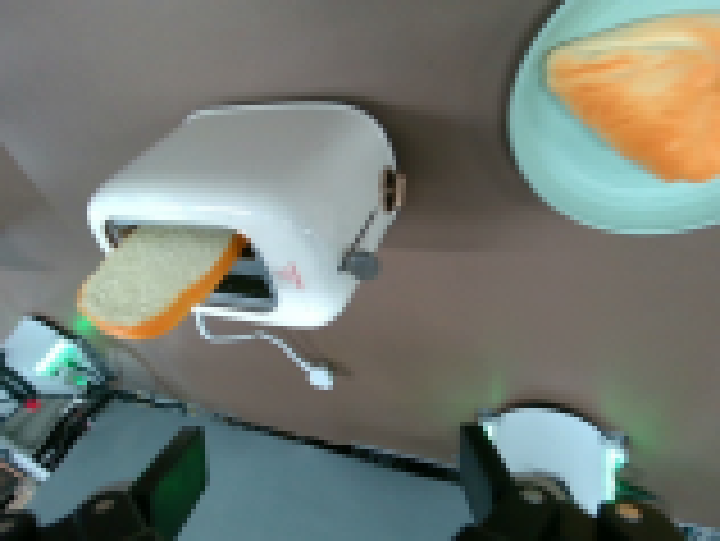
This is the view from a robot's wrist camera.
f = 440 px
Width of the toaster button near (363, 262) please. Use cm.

Approx. 2.4 cm.

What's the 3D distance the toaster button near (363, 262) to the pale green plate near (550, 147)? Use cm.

Approx. 18.0 cm.

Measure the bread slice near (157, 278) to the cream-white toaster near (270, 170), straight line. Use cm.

Approx. 10.9 cm.

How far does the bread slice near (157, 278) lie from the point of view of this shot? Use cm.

Approx. 30.0 cm.

